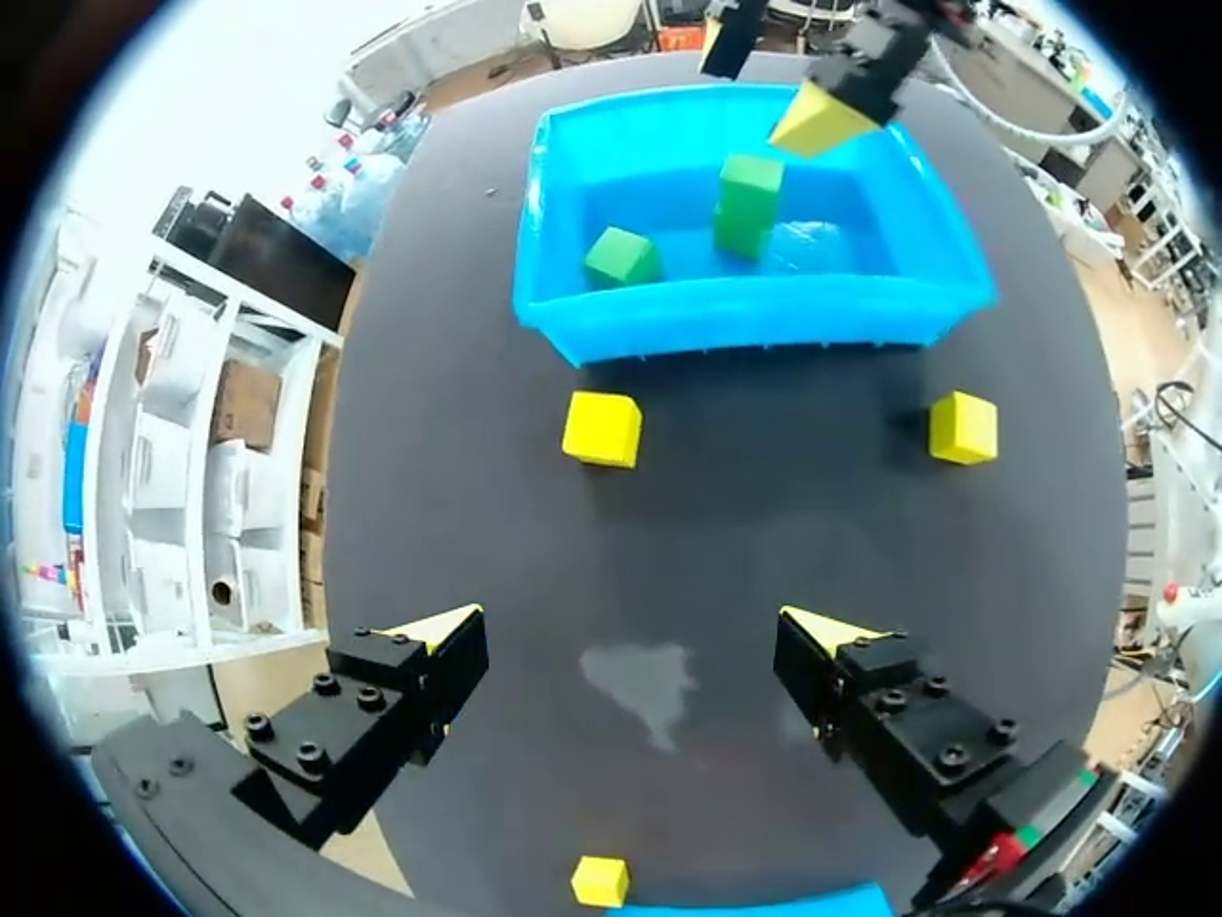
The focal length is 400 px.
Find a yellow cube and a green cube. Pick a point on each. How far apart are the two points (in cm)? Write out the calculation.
Yellow cube: pixel (604, 421), depth ~ 18.8 cm
Green cube: pixel (621, 258), depth ~ 19.4 cm
Offset across the image ~ 9.0 cm
Depth offset = 19.4 - 18.8 = 0.6 cm
Straight-line distance = sqrt(offset across the image**2 + depth offset**2) = sqrt(9.0**2 + 0.6**2) = 9.0 cm
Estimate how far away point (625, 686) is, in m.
0.196
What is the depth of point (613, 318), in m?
0.164
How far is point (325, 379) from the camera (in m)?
1.208
